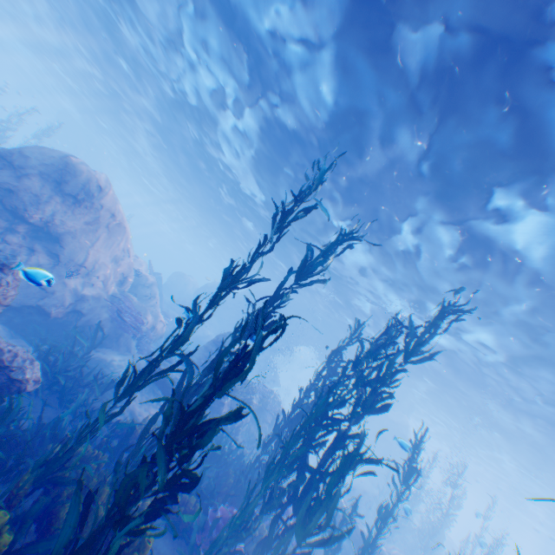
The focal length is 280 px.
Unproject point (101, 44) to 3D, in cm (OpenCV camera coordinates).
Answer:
(-1209, -1596, 1902)

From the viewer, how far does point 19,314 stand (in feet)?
32.3

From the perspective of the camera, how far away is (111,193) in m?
12.5

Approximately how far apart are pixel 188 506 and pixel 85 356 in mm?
6403

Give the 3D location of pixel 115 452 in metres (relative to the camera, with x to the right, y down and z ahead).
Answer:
(-3.90, 4.21, 6.69)

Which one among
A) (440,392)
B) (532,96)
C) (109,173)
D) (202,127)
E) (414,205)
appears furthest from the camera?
(109,173)

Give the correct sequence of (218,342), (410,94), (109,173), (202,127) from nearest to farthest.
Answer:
(410,94), (218,342), (202,127), (109,173)

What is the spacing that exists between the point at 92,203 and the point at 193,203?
22018 mm

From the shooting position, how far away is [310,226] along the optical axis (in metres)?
18.3

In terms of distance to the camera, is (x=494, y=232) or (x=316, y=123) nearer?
(x=494, y=232)

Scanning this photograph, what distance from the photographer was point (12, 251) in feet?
32.3

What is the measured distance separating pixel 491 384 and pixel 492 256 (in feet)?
38.6

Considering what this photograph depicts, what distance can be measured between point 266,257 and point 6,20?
36887mm

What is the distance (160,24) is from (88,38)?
10.8 m

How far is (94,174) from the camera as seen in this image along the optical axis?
37.9 ft

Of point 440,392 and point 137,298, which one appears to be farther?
point 440,392

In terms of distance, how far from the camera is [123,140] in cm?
3294

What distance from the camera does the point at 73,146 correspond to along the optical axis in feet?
140

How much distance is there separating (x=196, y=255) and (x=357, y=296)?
162 feet

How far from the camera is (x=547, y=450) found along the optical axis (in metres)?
19.1

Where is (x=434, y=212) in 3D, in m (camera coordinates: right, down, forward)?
(6.10, -2.55, 10.81)

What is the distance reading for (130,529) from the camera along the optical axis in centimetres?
285

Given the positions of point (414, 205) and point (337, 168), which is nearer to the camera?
point (414, 205)
